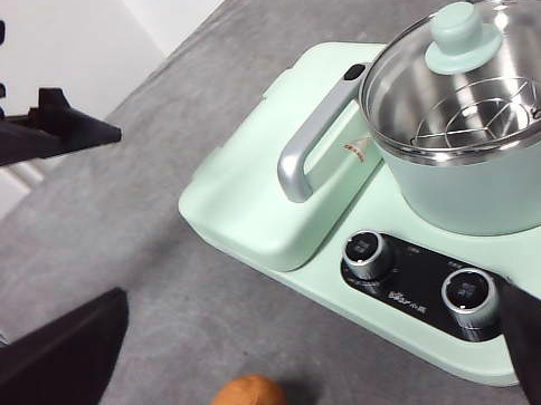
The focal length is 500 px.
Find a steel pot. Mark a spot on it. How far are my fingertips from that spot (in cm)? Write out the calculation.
Where the fingertips would meet: at (317, 303), depth ≈ 12.3 cm
Steel pot: at (486, 69), depth ≈ 32.0 cm
Forward = object depth - fingertip depth = 32.0 - 12.3 = 19.7 cm
Right of the fingertips ≈ 10.9 cm
Down from the fingertips ≈ -10.1 cm
Distance = √(forward² + right² + down²) = √(19.7² + 10.9² + (-10.1)²) = 24.7 cm
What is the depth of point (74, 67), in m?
1.416
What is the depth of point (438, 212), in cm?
35.8
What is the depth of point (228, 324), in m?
0.481
